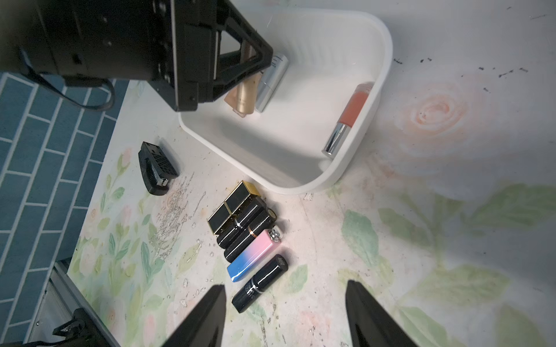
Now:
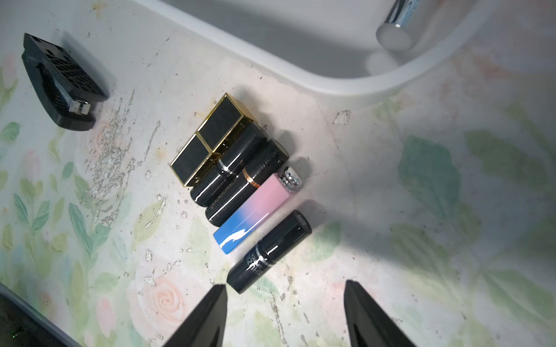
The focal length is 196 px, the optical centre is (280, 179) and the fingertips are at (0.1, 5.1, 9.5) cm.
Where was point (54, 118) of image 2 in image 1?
[148, 188]
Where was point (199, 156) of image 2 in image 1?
[224, 215]
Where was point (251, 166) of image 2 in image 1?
[252, 224]
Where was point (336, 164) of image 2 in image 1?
[305, 225]
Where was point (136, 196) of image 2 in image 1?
[184, 239]
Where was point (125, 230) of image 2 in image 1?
[173, 263]
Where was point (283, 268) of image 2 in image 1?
[270, 297]
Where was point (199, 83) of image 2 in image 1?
[230, 171]
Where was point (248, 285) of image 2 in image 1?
[245, 307]
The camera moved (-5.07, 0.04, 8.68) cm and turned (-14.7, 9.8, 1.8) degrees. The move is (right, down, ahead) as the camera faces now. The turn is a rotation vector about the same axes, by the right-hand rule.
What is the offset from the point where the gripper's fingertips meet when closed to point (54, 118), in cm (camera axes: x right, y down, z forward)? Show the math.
In image 1: (148, 188)
Lens distortion: small
Without the rotation = (148, 188) rotated by (14.7, -9.8, -1.8) degrees = (88, 140)
Disparity in x = 88 - 54 = 34 px
Pixels from centre = 88 - 280 = -192 px
Depth = (focal length * move right - pixels from centre * move ahead) / disparity = (196 * (-5.07) - (-192) * 8.68) / 34 = (-993.72 - (-1666.56)) / 34 = 672.84 / 34 = 19.8 cm
Right of the camera ≈ -22.9 cm
Down from the camera ≈ -5.9 cm
From the fingertips = (right, down, depth) - fingertips = (-22.9, -5.9, 19.8) - (0.1, 5.1, 9.5) = (-23.0, -11.0, 10.3) cm
Between the fingers? no
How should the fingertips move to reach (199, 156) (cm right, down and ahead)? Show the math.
In image 1: (224, 215)
Lens distortion: small
Without the rotation = (224, 215) rotated by (14.7, -9.8, -1.8) degrees = (187, 167)
Disparity in x = 187 - 199 = -12 px
Pixels from centre = 187 - 280 = -93 px
Depth = (focal length * move right - pixels from centre * move ahead) / disparity = (196 * (-5.07) - (-93) * 8.68) / (-12) = (-993.72 - (-807.24)) / (-12) = -186.48 / (-12) = 15.5 cm
Right of the camera = (x - centre x) * depth / focal length = (199 - 280) * 15.5 / 196 = -6.4 cm
Down from the camera = (y - centre y) * depth / focal length = (156 - 179) * 15.5 / 196 = -1.8 cm
From the fingertips = (right, down, depth) - fingertips = (-6.4, -1.8, 15.5) - (0.1, 5.1, 9.5) = (-6.5, -6.9, 6.0) cm
Between the fingers? no
